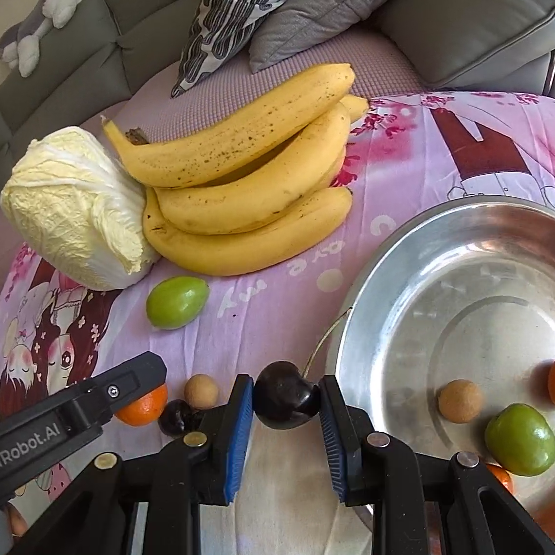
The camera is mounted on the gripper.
1. Which is the smaller physical object here, the dark cherry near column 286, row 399 or the green fruit near column 175, row 302?
A. the green fruit B. the dark cherry
B
2. The steel bowl near column 486, row 287 stays put; if you carried the dark cherry there, would you move it right or left across the image?
A. right B. left
A
3. Which direction, right or left, gets the green fruit near column 175, row 302 over to the dark cherry?
A. right B. left
A
